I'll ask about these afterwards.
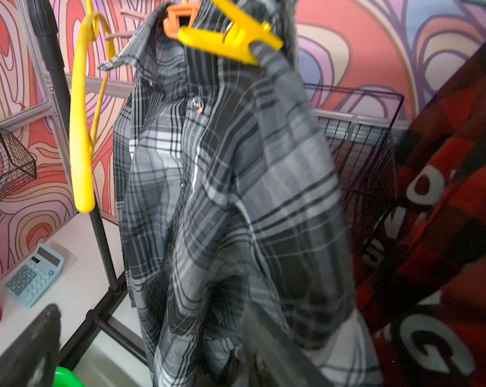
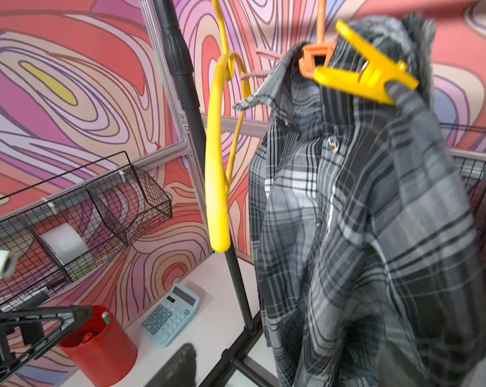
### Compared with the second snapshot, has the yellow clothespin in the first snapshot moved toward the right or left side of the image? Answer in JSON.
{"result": "left"}

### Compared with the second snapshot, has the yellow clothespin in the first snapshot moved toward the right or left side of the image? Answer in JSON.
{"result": "left"}

